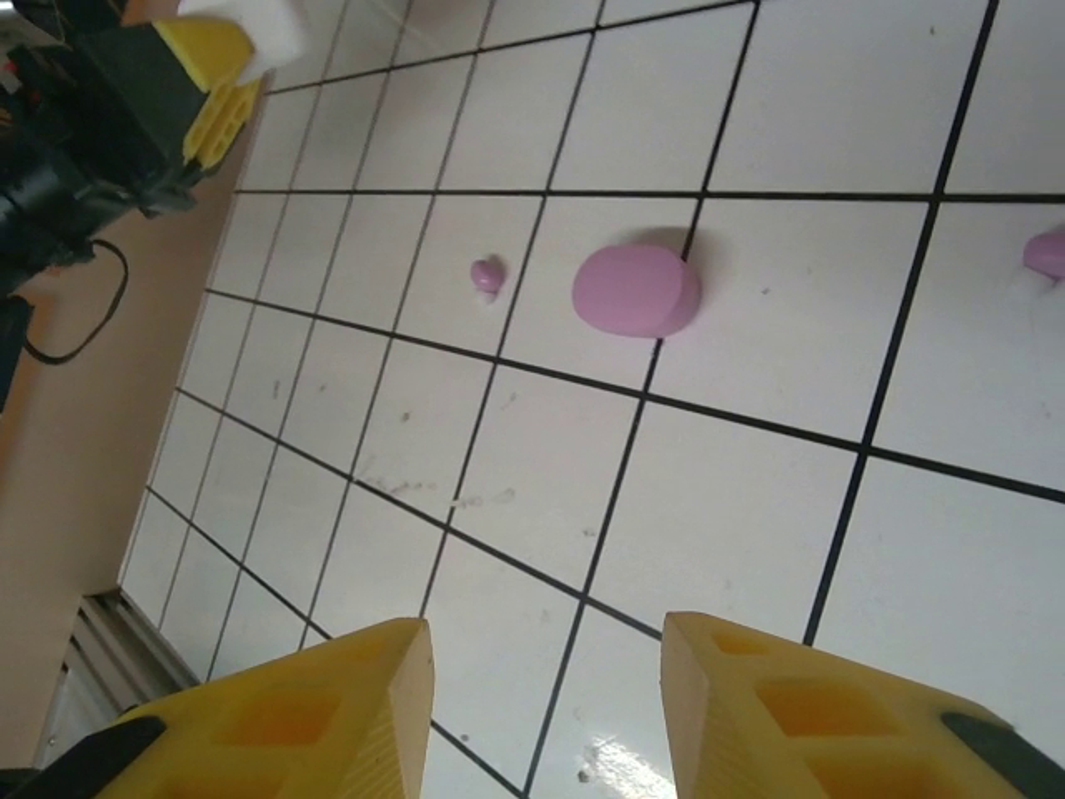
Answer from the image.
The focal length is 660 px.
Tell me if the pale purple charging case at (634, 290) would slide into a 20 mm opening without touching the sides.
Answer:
no
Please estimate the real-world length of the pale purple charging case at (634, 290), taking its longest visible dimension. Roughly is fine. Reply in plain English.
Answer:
Measured along its longest side, the pale purple charging case at (634, 290) is about 61 mm.
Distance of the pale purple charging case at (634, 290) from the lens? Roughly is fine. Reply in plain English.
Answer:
The z-distance from the camera to the pale purple charging case at (634, 290) is 298 mm.
